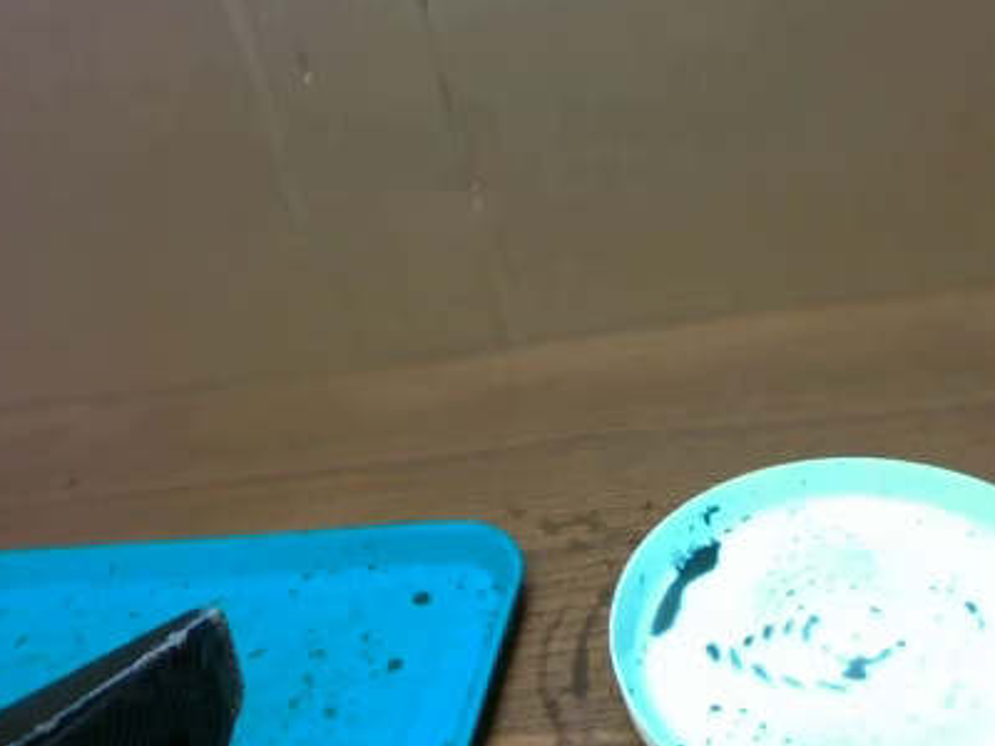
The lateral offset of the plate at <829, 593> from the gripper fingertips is 8.4 centimeters right.
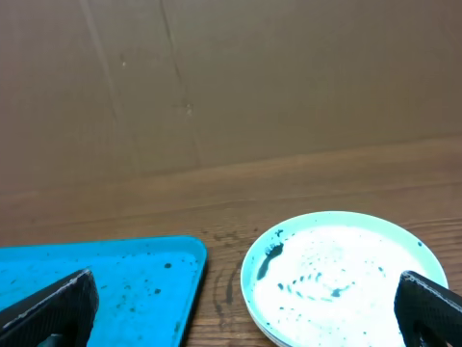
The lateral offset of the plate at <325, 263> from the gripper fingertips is 8.4 centimeters right.
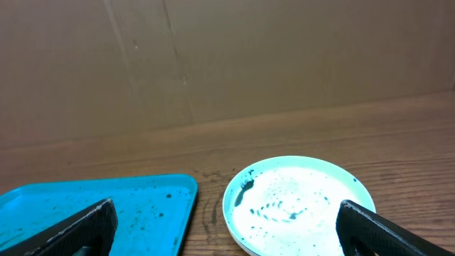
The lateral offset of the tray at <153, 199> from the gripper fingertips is 12.1 centimeters left.
